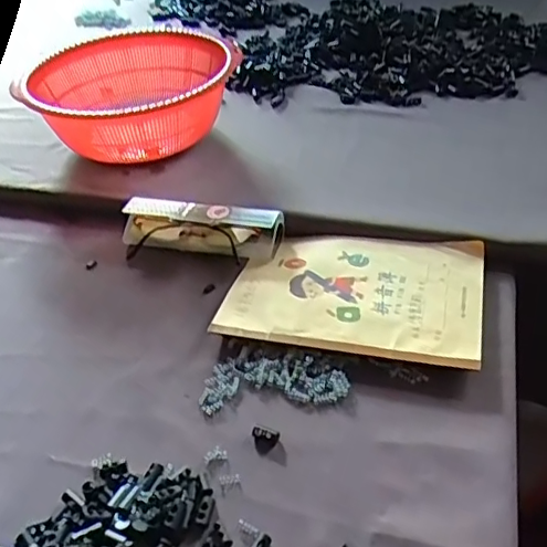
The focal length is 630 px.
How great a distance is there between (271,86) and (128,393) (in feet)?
1.638

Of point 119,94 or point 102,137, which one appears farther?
point 119,94

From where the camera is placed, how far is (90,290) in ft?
1.899

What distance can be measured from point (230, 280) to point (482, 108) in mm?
441

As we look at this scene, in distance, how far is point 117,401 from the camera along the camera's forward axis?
1.558 feet

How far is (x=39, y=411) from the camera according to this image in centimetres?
47.6

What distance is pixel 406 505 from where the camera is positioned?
1.280 feet

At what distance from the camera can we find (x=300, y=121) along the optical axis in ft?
2.552

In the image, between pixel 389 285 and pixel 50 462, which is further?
pixel 389 285

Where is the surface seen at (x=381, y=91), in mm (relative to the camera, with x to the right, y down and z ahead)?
(138, -233, 794)

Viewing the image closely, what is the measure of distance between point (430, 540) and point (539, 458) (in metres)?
0.445

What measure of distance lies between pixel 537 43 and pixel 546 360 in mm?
489

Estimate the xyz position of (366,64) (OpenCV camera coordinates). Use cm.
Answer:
(12.9, -29.1, 86.6)

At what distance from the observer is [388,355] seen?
1.542 ft

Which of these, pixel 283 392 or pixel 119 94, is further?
pixel 119 94

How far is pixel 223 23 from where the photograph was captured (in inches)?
41.73

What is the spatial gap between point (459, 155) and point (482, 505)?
53.5 cm

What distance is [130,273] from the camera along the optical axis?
1.950 feet

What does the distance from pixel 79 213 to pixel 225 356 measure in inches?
10.67

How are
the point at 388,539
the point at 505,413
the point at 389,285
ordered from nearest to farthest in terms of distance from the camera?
1. the point at 388,539
2. the point at 505,413
3. the point at 389,285

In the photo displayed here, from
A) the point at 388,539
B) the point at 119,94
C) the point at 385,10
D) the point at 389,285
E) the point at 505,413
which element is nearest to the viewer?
the point at 388,539

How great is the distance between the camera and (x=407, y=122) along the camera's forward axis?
2.504ft

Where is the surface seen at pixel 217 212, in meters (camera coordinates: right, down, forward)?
(-0.053, -0.057, 0.590)
